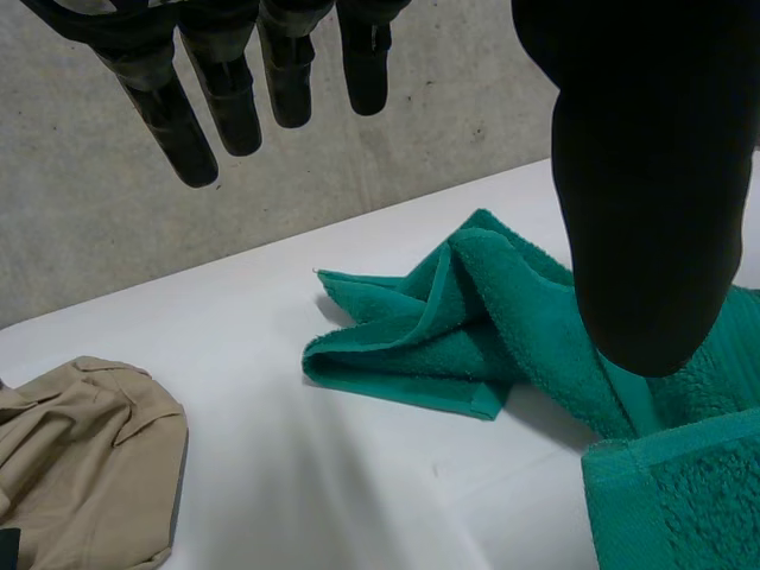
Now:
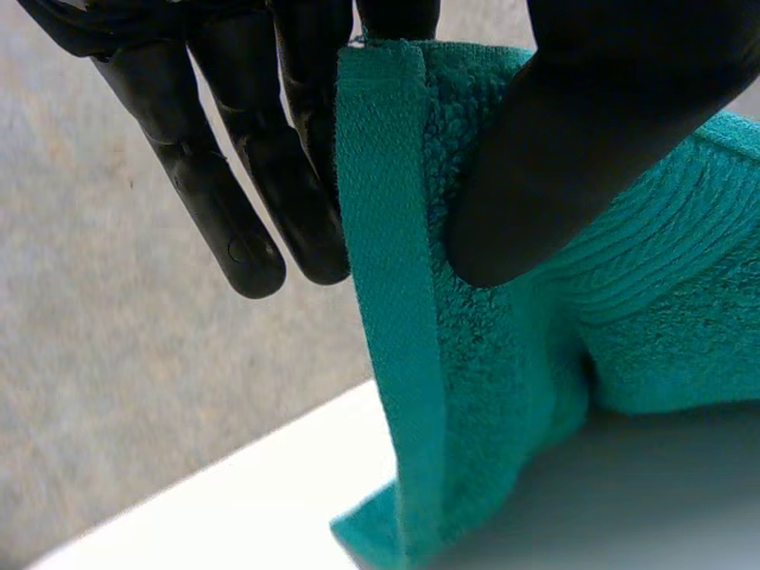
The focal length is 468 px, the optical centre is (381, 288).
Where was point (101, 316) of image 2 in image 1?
[67, 107]
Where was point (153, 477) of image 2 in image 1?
[114, 276]
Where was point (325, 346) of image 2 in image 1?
[293, 184]
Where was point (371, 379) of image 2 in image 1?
[331, 225]
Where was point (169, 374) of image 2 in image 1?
[135, 181]
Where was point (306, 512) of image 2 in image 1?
[253, 319]
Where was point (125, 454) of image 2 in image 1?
[87, 249]
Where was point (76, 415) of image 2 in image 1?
[40, 202]
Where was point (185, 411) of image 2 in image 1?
[149, 220]
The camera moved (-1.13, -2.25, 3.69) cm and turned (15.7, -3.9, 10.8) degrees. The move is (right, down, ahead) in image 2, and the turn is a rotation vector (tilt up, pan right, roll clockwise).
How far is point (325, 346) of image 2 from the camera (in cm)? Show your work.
Same point in image 1: (293, 184)
Lens distortion: small
With the camera's turn undone = (293, 184) rotated by (-15.7, 3.9, -10.8) degrees = (321, 328)
Shift in y = 328 - 346 = -18 px
Pixels from centre = 328 - 288 = 40 px
Depth = (focal length * move down - pixels from centre * move ahead) / shift = (468 * (-2.25) - 40 * 3.69) / (-18) = (-1053 - 147.6) / (-18) = -1200.6 / (-18) = 66.7 cm
